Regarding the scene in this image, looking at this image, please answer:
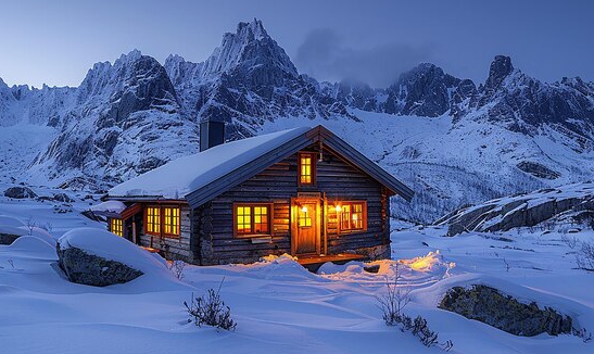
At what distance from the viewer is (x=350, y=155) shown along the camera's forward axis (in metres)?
16.0

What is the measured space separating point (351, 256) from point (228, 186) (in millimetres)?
5542

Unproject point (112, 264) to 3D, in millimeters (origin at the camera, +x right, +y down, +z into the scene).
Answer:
(-3566, 1689, 8039)

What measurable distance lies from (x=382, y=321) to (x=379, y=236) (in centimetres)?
1163

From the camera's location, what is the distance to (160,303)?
21.0 ft

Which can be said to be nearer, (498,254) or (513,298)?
(513,298)

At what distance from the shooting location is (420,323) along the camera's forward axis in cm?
553

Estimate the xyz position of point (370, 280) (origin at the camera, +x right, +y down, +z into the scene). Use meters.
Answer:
(2.15, 3.02, 12.38)

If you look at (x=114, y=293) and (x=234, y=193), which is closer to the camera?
(x=114, y=293)

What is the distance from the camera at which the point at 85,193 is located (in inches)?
1852

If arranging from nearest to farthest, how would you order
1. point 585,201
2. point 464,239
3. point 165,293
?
point 165,293
point 464,239
point 585,201

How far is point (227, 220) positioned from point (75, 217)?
19522mm

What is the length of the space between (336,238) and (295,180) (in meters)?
2.78

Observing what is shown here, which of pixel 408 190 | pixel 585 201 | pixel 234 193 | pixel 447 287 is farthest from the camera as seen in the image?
pixel 585 201

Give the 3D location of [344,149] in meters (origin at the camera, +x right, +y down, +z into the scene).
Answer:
(1.78, -1.03, 15.84)

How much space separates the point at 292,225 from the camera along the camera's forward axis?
15083 mm

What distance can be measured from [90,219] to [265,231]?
63.1 ft

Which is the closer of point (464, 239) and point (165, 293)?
point (165, 293)

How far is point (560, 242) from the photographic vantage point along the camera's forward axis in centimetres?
2556

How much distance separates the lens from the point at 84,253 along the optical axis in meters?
7.94

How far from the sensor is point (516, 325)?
8.00 metres

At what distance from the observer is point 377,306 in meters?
7.95

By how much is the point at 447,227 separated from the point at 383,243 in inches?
956
